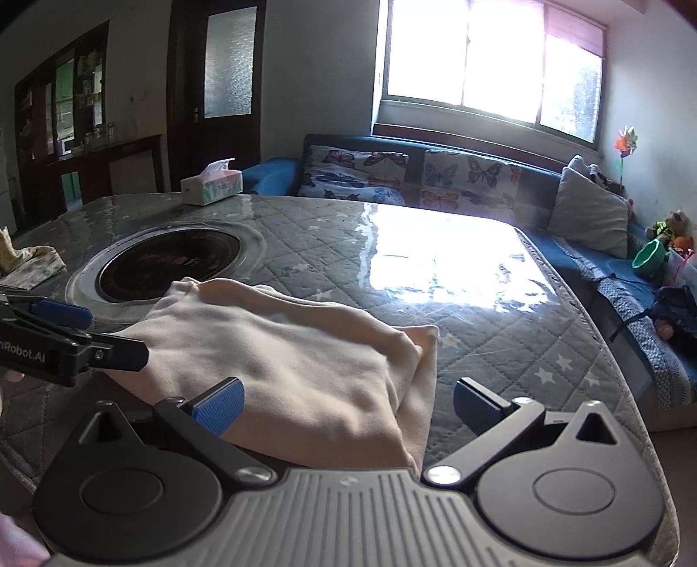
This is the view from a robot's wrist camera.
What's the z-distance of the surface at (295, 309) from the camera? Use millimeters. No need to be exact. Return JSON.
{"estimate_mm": 292}
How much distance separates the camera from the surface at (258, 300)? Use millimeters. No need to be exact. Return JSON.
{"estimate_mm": 298}
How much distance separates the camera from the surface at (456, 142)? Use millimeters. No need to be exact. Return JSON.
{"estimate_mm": 1998}
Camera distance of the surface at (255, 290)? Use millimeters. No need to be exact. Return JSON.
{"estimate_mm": 304}
